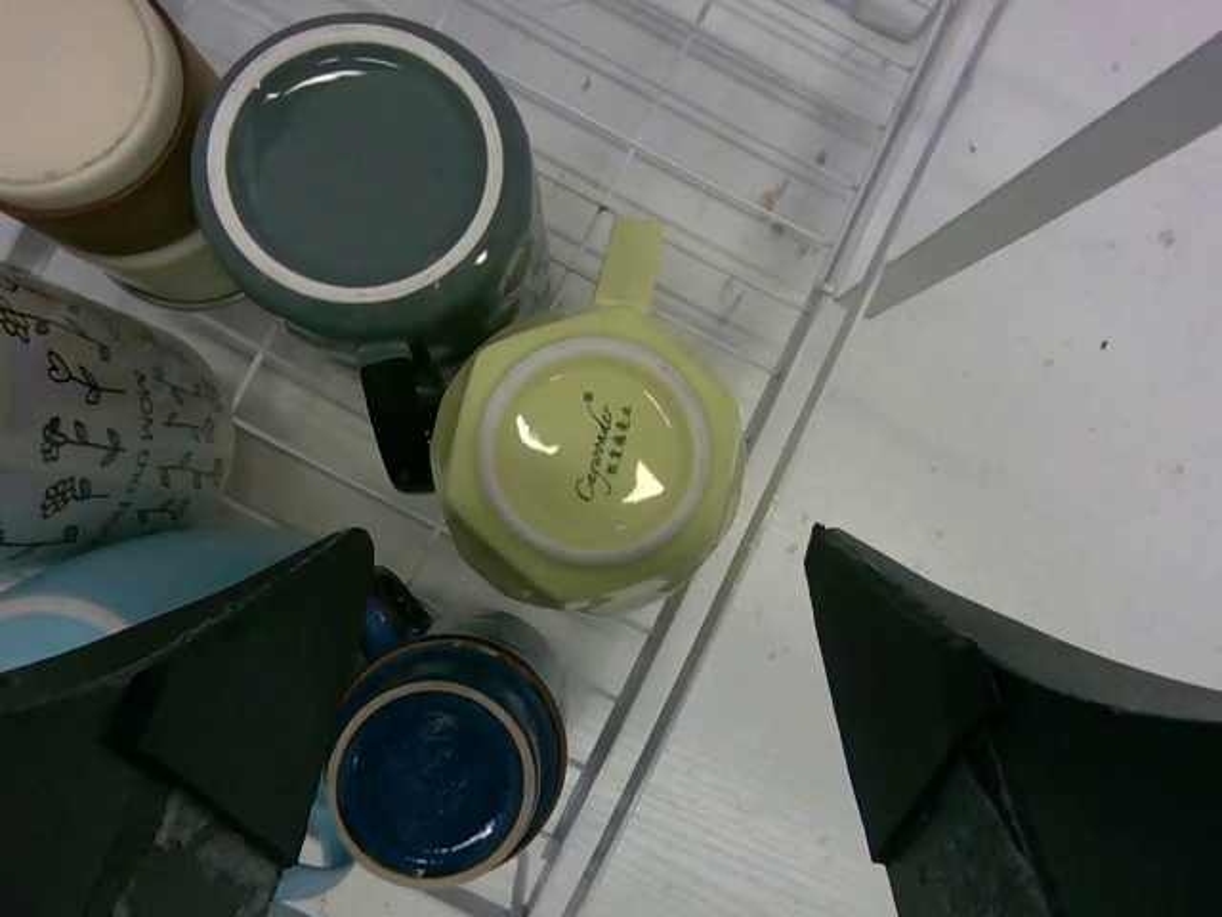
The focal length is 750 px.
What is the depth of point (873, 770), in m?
0.112
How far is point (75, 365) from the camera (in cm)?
17.7
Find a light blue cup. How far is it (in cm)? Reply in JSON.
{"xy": [125, 583], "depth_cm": 17.1}
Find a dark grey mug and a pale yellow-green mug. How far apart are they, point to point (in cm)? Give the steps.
Dark grey mug: pixel (367, 190), depth ≈ 18.1 cm
Pale yellow-green mug: pixel (587, 440), depth ≈ 15.6 cm
Gap across the image ≈ 8.3 cm
Depth gap = 18.1 - 15.6 = 2.5 cm
Distance = √(gap across the image² + depth gap²) = √(8.3² + 2.5²) = 8.7 cm
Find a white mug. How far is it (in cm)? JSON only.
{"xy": [117, 425], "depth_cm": 19.0}
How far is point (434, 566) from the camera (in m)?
0.303
